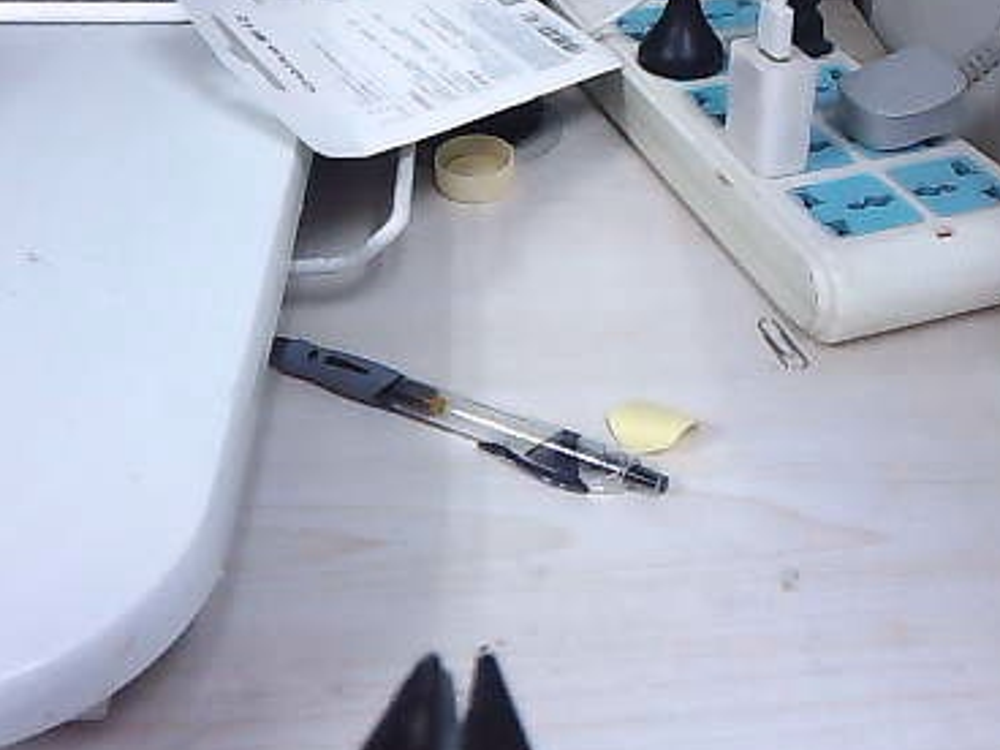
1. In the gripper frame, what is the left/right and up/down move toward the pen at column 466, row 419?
Left 2.9 centimeters, down 17.2 centimeters
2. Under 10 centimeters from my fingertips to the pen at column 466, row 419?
Nope
